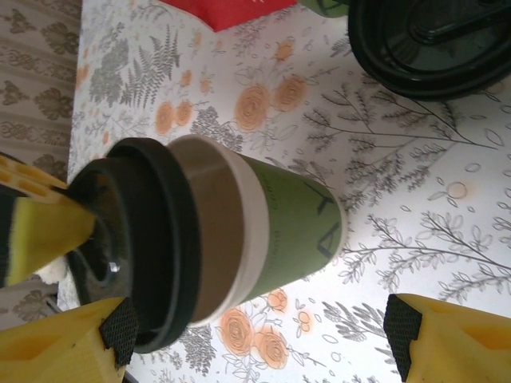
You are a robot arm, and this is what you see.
Looking at a see-through print of this image from behind, is the green paper cup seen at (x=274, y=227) to the left or right of the round black lid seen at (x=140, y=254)? Answer: left
If a robot asked for the leftmost of the green paper cup and the round black lid picked the green paper cup, did it make a mistake? Answer: yes
